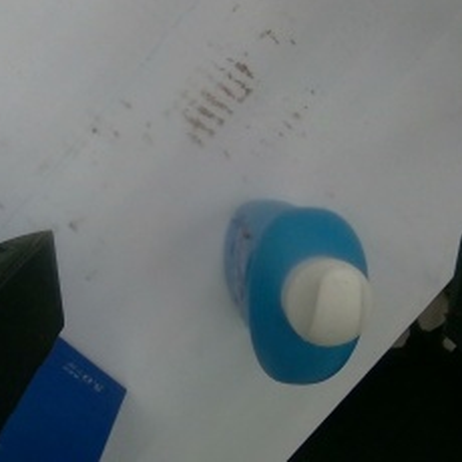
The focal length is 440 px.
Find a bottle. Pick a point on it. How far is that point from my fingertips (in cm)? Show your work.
Where the fingertips would meet: pixel (246, 250), depth ≈ 11.4 cm
Bottle: pixel (300, 286), depth ≈ 15.8 cm
Ahead = object depth − fingertip depth = 15.8 − 11.4 = 4.4 cm
Right of the fingertips ≈ 2.3 cm
Down from the fingertips ≈ 1.6 cm
Distance = √(ahead² + right² + down²) = √(4.4² + 2.3² + 1.6²) = 5.2 cm
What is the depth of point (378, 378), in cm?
46.9
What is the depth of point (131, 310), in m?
0.346
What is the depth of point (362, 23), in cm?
34.1
